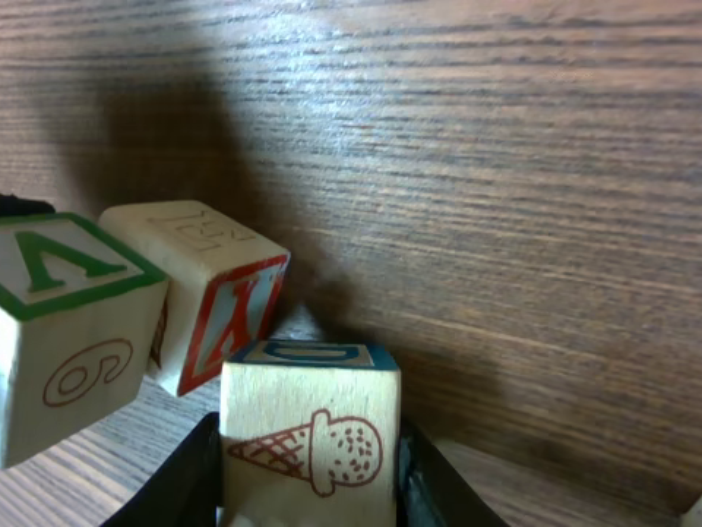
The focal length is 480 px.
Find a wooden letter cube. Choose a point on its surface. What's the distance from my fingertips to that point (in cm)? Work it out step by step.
Where the fingertips would meet: at (309, 436), depth ≈ 9.5 cm
Wooden letter cube: at (37, 297), depth ≈ 7.0 cm
Ahead = object depth - fingertip depth = 7.0 - 9.5 = -2.5 cm
Right of the fingertips ≈ -4.0 cm
Down from the fingertips ≈ -3.0 cm
Straight-line distance = sqrt(ahead^2 + right^2 + down^2) = sqrt((-2.5)^2 + (-4.0)^2 + (-3.0)^2) = 5.6 cm
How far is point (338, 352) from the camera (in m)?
0.092
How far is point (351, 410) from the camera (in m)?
0.079
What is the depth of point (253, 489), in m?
0.081
